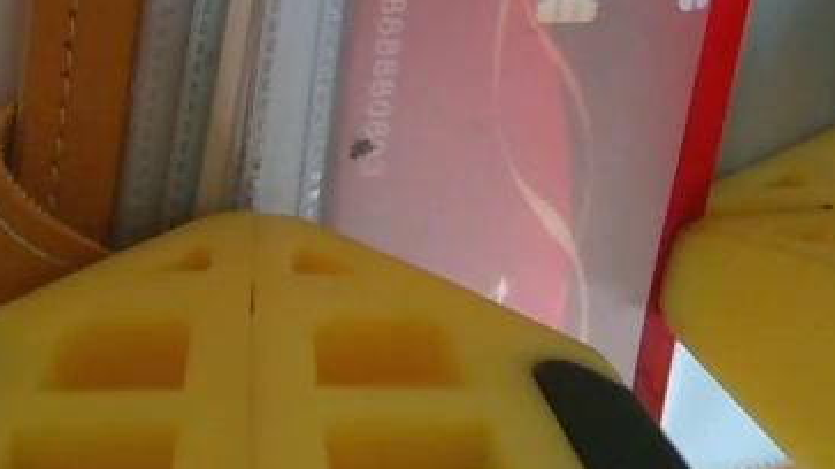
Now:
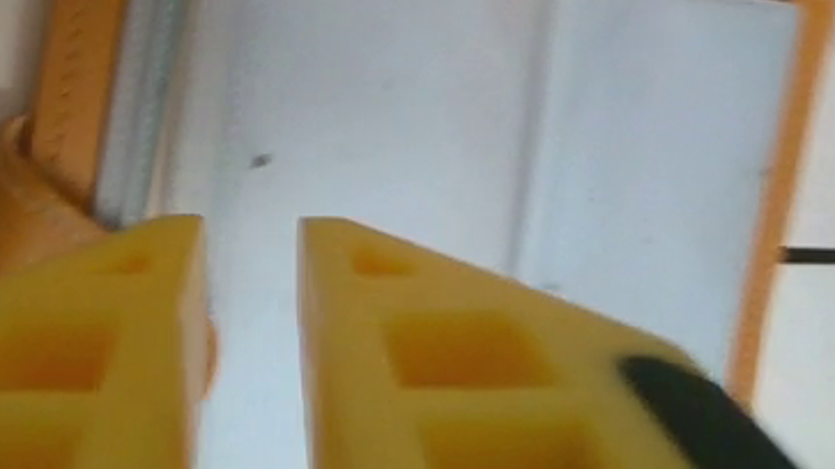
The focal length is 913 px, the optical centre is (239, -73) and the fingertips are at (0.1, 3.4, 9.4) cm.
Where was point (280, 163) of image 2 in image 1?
[386, 151]
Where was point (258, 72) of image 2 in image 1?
[354, 25]
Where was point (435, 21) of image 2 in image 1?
out of view
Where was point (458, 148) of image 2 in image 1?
[621, 113]
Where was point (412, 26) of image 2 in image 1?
out of view
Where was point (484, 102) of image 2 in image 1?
[654, 45]
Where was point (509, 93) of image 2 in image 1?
[686, 29]
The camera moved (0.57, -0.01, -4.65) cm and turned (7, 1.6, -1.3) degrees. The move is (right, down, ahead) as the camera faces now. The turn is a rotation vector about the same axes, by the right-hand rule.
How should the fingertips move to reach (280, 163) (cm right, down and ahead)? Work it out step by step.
Match in image 1: (386, 151)
Lens distortion: small
With the camera's turn undone = (386, 151) rotated by (-7, -1.6, 1.3) degrees = (359, 275)
Parallax in y = 275 − 163 = 112 px
Pixels from centre = 275 − (-73) = 348 px
Depth = (focal length × move down − pixels from centre × move ahead) ÷ parallax = (913 × (-0.01) − 348 × (-4.65)) ÷ 112 = (-9.13 − (-1618.2)) ÷ 112 = 1609.07 ÷ 112 = 14.4 cm
Right of the camera = (x − centre x) × depth ÷ focal length = (280 − 239) × 14.4 ÷ 913 = 0.6 cm
Down from the camera = (y − centre y) × depth ÷ focal length = (163 − (-73)) × 14.4 ÷ 913 = 3.7 cm
Offset = (right, down, depth) − fingertips = (0.6, 3.7, 14.4) − (0.1, 3.4, 9.4) = (0.5, 0.3, 5.0) cm
Would the fingertips close on that exact spot? no
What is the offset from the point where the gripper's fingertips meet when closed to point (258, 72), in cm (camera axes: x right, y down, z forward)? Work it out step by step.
Match in image 1: (354, 25)
Lens distortion: small
With the camera's turn undone = (354, 25) rotated by (-7, -1.6, 1.3) degrees = (327, 142)
Parallax in y = 142 − 72 = 70 px
Pixels from centre = 142 − (-73) = 215 px
Depth = (focal length × move down − pixels from centre × move ahead) ÷ parallax = (913 × (-0.01) − 215 × (-4.65)) ÷ 70 = (-9.13 − (-999.75)) ÷ 70 = 990.62 ÷ 70 = 14.2 cm
Right of the camera = (x − centre x) × depth ÷ focal length = (258 − 239) × 14.2 ÷ 913 = 0.3 cm
Down from the camera = (y − centre y) × depth ÷ focal length = (72 − (-73)) × 14.2 ÷ 913 = 2.3 cm
Offset = (right, down, depth) − fingertips = (0.3, 2.3, 14.2) − (0.1, 3.4, 9.4) = (0.2, -1.1, 4.8) cm
Would the fingertips close on that exact spot? no
